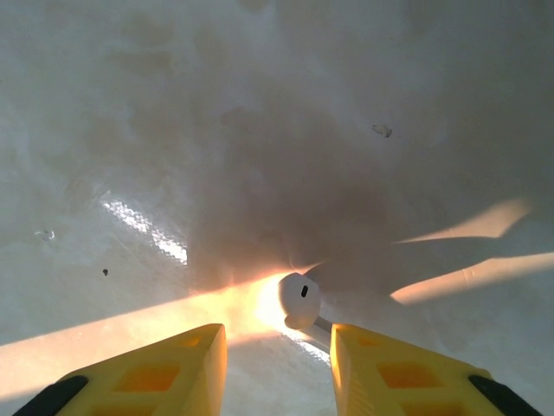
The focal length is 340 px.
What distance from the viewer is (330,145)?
98 millimetres

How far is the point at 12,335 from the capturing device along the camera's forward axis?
0.112m

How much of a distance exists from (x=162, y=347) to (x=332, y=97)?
7.7 cm

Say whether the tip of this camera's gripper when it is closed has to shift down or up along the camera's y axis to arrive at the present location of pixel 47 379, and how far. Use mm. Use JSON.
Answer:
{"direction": "down", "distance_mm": 23}

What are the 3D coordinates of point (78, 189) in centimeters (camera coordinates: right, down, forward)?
(-5.9, -0.7, 10.1)

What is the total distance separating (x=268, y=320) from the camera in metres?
0.111

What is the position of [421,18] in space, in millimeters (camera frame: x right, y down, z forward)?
(38, -51, 90)

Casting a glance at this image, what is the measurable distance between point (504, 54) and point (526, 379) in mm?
106

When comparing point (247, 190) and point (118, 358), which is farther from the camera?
point (247, 190)

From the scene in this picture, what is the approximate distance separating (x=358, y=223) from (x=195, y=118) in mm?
57

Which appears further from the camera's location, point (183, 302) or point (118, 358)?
point (183, 302)

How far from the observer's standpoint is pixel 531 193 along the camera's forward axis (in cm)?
10.1

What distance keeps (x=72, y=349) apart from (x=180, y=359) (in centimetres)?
6.7

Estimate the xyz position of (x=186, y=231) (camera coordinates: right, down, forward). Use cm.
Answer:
(-2.8, 0.6, 10.4)

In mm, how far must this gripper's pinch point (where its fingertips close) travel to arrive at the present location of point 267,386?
35

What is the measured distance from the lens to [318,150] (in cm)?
9.8

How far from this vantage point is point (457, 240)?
4.11 inches

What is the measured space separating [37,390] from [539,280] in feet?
0.566

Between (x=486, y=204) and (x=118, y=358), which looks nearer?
(x=118, y=358)

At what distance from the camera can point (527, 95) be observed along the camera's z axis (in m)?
0.094

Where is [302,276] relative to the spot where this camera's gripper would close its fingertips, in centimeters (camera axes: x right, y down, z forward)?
(0.7, -1.5, 1.4)

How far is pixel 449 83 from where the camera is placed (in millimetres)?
93

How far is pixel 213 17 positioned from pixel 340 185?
5.7 centimetres

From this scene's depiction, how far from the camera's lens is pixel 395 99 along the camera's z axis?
0.310 feet

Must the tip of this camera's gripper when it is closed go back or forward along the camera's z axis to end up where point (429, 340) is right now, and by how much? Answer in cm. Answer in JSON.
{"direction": "forward", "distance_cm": 1.9}
